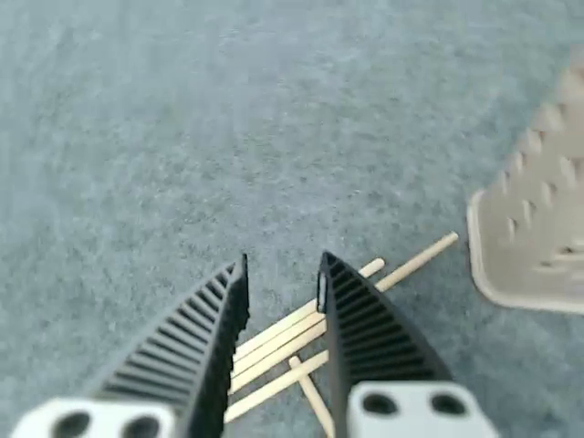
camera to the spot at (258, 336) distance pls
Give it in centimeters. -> About 21.3 cm.
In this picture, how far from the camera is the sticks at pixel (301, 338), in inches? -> 8.3 in.
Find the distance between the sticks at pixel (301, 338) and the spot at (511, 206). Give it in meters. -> Approximately 0.122 m.
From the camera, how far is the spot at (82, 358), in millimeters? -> About 213 mm from the camera.
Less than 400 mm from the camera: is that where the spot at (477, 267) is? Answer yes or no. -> yes
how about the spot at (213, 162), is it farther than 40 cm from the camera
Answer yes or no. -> no
